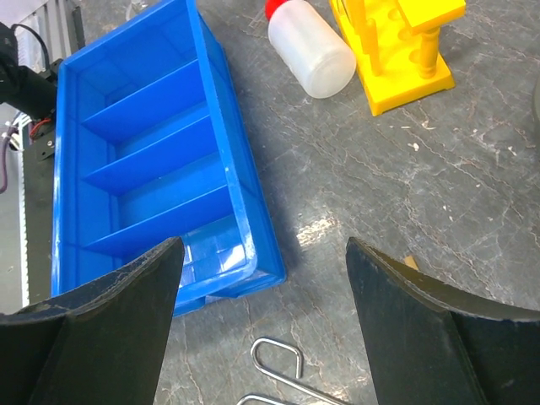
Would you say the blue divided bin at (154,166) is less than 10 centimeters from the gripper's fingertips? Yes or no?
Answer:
no
